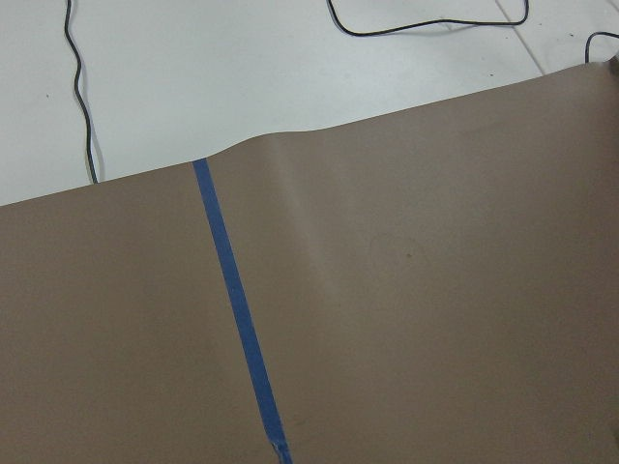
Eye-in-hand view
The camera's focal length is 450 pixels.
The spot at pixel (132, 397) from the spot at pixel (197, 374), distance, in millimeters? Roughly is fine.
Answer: 40mm.
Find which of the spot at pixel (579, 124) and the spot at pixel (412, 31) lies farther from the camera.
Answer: The spot at pixel (412, 31).
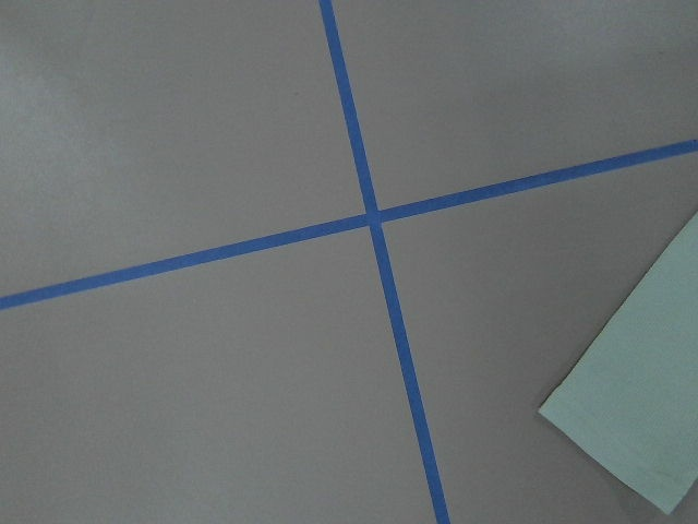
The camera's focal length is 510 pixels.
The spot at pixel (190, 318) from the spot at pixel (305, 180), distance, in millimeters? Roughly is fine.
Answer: 144mm.
